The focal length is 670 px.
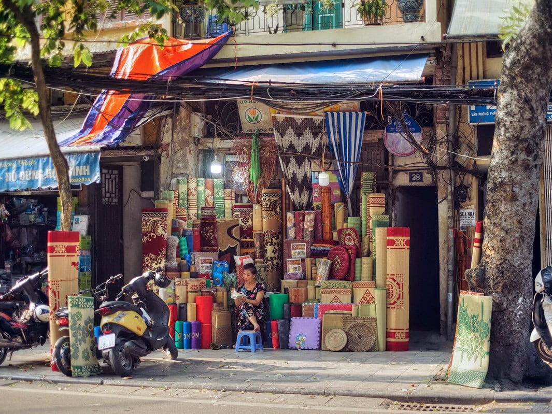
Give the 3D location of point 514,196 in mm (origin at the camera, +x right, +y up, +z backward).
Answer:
(2463, 107, -6900)

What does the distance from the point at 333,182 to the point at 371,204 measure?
1024mm

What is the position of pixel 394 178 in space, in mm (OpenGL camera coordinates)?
(1984, 479, -11233)

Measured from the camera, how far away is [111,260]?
1329cm

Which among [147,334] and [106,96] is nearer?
[147,334]

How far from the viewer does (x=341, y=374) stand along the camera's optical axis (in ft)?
26.4

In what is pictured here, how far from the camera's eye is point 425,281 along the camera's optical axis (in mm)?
12328

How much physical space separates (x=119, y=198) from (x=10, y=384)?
5852 mm

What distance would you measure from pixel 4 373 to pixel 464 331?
564 cm

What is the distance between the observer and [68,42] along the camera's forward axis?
41.3 feet

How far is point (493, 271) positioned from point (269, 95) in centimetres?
398

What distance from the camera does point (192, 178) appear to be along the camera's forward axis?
11591mm

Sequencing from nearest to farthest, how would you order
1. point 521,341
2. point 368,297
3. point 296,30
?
point 521,341, point 368,297, point 296,30

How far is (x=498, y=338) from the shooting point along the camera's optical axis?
7046 mm

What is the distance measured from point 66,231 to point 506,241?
5.28 meters

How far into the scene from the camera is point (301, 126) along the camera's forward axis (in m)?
11.1

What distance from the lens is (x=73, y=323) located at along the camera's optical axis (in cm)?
816

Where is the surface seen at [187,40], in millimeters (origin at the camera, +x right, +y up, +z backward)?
(-1525, 2872, -11545)

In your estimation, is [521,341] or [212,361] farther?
[212,361]

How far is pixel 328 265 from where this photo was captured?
10.3 metres

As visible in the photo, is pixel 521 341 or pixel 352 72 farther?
pixel 352 72

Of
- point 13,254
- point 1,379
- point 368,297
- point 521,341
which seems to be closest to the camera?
point 521,341

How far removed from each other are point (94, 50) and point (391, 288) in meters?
6.89
